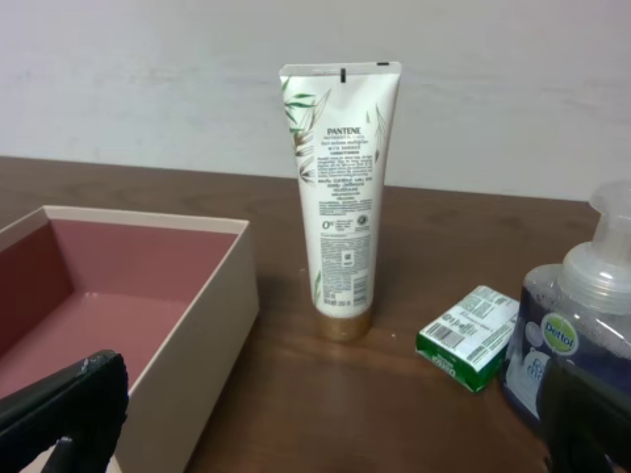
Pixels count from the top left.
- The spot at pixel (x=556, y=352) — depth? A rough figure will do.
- 23 centimeters
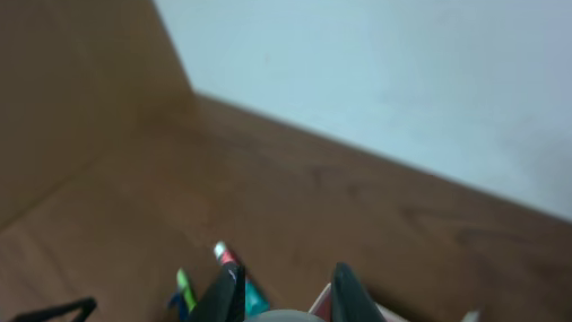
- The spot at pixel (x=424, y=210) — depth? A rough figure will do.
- 61 centimeters
